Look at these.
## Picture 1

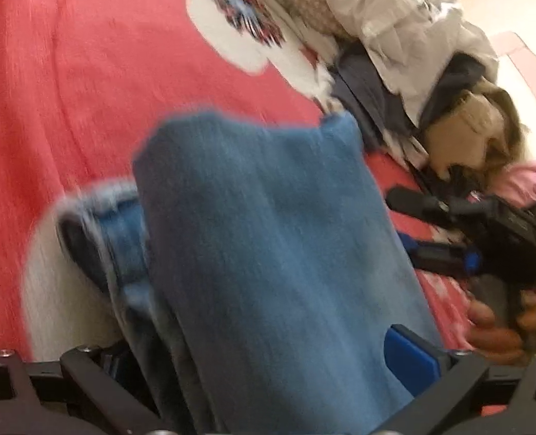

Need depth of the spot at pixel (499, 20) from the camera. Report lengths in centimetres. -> 129.7 cm
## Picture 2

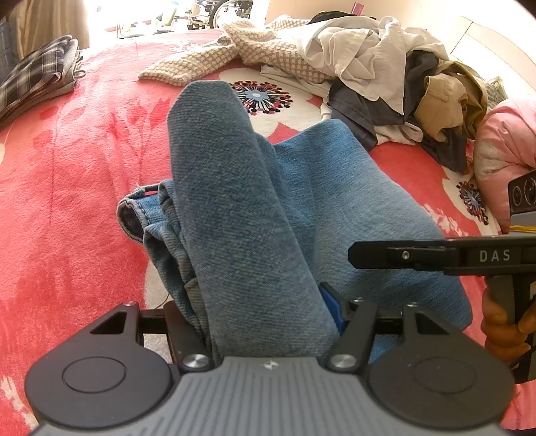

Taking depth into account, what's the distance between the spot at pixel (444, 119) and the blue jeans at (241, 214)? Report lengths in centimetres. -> 52.0 cm
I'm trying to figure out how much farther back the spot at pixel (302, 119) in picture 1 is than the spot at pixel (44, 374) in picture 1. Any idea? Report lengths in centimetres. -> 24.1 cm
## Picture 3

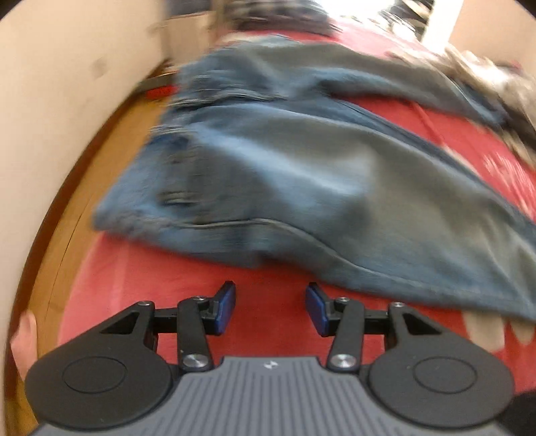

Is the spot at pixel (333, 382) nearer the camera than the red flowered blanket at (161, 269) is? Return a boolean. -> true
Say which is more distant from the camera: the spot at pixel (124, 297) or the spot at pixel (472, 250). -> the spot at pixel (472, 250)
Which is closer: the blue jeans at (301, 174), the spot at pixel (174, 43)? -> the blue jeans at (301, 174)
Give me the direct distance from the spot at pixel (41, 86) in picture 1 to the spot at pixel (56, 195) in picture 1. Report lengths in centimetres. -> 5.6 cm
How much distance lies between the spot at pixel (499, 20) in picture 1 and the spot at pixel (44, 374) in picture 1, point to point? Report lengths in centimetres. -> 183.4 cm
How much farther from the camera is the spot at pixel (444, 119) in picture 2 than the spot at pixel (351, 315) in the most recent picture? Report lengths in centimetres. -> 29.3 cm
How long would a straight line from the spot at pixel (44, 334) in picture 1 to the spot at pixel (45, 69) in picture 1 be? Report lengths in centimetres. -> 11.9 cm
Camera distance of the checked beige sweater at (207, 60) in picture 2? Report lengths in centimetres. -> 40.4 cm
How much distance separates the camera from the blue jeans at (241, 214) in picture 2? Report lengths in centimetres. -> 7.5 cm
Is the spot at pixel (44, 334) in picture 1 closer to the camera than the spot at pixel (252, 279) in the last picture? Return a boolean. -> true
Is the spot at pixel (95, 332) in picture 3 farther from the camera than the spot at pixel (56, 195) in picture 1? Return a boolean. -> false
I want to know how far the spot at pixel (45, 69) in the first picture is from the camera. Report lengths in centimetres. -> 15.1 cm
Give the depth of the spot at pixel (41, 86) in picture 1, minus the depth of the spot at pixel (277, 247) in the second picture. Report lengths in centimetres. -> 7.1 cm
